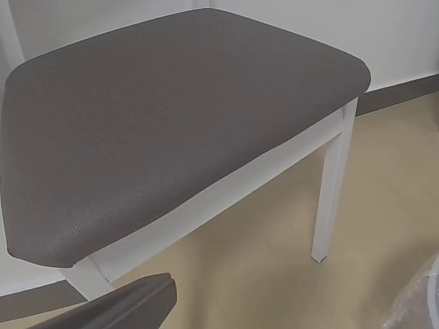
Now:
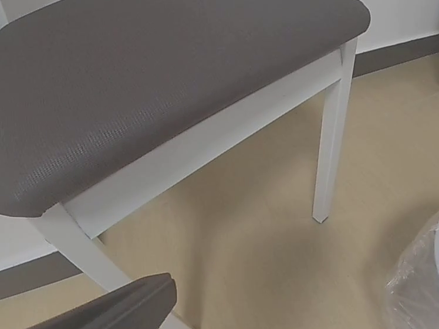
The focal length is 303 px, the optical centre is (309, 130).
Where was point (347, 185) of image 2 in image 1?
[346, 225]
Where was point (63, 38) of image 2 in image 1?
[83, 87]
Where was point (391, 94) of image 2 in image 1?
[390, 134]
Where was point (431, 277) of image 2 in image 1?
[424, 319]
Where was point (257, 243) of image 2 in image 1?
[257, 281]
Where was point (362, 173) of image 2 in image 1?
[360, 214]
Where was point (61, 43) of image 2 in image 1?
[81, 92]
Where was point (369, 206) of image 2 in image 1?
[367, 246]
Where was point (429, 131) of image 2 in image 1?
[426, 171]
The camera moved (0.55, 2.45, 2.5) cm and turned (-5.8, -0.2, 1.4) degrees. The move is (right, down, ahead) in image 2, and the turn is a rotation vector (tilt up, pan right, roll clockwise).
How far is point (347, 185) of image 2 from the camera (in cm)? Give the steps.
Match in image 1: (346, 225)
Lens distortion: small
Corrected for the turn = (346, 225) rotated by (5.8, 0.2, -1.4) degrees = (348, 191)
Disparity in y = 191 − 185 = 6 px, too small to triangulate
Depth by eye ≈ 68.3 cm
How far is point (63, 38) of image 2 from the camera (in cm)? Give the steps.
Match in image 1: (83, 87)
Lens distortion: too large to triangulate
Depth by eye ≈ 24.1 cm
